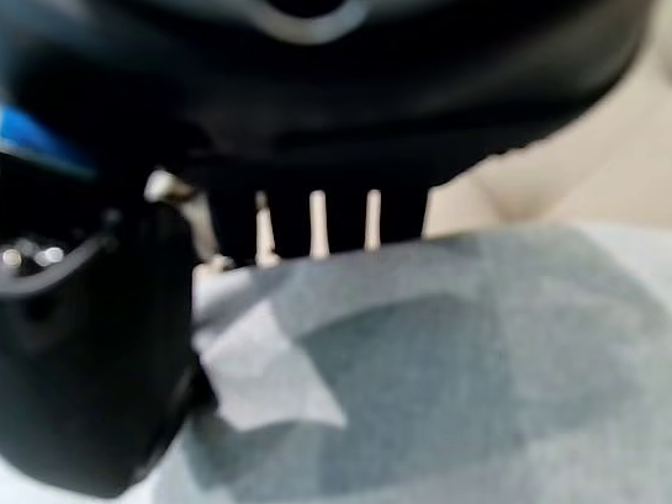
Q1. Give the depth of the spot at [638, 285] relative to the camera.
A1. 4.9 inches

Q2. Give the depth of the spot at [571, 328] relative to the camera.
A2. 4.7 inches

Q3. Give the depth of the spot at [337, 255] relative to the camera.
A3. 5.4 inches

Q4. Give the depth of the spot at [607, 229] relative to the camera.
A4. 5.5 inches

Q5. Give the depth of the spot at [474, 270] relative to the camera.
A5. 5.2 inches

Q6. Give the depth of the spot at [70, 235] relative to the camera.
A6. 2.5 inches

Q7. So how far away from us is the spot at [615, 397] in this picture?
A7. 4.1 inches

